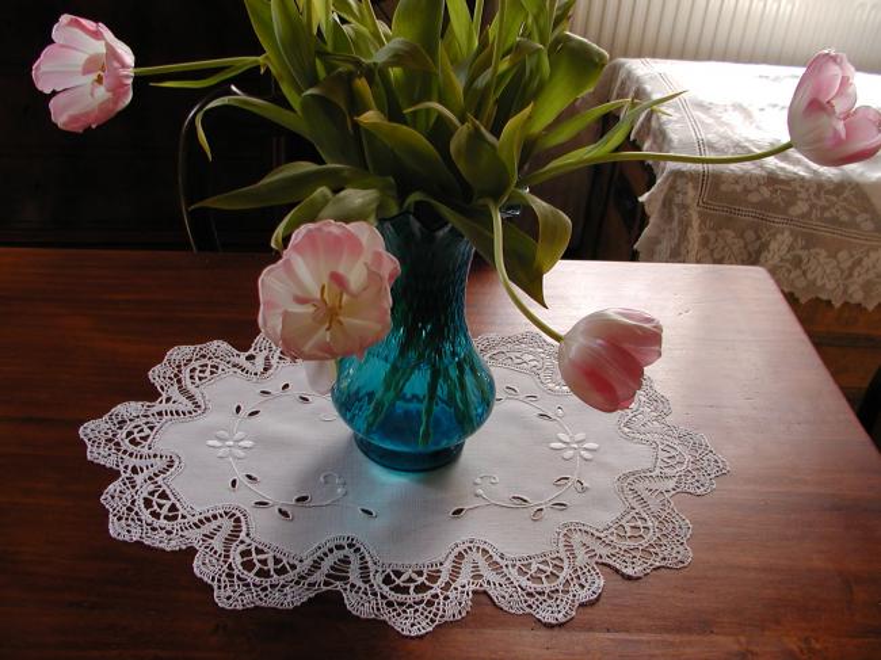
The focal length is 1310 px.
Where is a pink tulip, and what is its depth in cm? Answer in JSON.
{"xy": [328, 294], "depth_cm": 75.3}
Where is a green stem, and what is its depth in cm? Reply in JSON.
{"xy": [652, 156], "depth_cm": 87.4}
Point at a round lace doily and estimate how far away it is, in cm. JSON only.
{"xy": [395, 523], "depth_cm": 95.4}
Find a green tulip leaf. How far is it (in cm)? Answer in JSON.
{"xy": [296, 186], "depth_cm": 87.0}
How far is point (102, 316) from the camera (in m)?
1.168
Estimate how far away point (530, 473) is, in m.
1.017
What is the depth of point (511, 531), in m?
0.959
